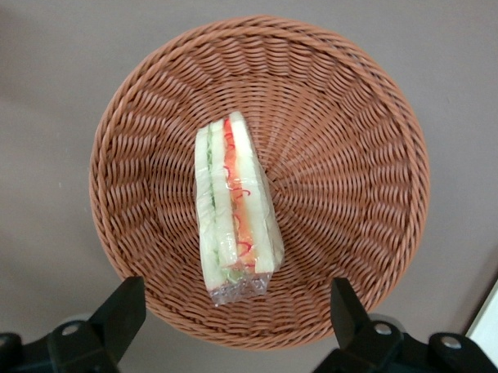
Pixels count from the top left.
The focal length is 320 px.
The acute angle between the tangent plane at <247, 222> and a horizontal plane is 44 deg.
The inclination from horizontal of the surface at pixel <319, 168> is 2 deg.
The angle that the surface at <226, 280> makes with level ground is 22 deg.
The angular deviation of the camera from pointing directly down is 11 deg.
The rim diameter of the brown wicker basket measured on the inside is 10.8 in.
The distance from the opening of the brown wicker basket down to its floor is 1.7 in.
